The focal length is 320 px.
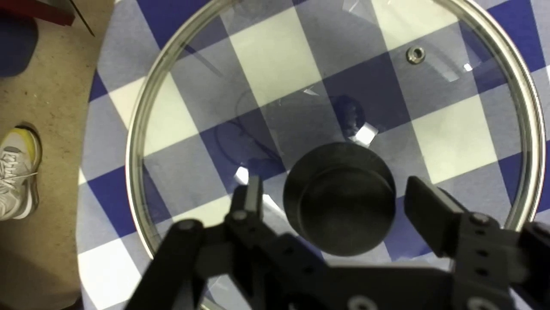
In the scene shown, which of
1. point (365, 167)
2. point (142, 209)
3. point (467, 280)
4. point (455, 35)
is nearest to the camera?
point (467, 280)

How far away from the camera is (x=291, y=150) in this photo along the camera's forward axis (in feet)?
0.647

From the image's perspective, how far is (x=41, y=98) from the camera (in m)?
0.922

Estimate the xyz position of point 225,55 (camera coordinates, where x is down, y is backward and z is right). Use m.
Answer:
(-0.059, -0.186, -0.030)

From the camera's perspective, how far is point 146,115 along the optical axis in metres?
0.195

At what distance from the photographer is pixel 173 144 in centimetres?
19.9

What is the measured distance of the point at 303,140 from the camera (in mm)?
195

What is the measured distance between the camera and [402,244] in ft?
0.682

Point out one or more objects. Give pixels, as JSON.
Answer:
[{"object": "glass lid", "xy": [296, 108]}]

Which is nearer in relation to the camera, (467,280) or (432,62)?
(467,280)

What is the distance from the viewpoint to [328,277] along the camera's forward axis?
8.4cm

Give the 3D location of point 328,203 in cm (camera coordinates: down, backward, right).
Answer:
(2.2, -14.7, 2.5)

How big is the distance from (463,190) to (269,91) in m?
0.136

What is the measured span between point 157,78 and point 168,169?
57mm

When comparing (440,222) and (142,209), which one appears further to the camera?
(142,209)

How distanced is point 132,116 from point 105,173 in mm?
45

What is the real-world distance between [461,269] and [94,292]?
23.7 centimetres

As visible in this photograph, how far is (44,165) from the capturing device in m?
0.974
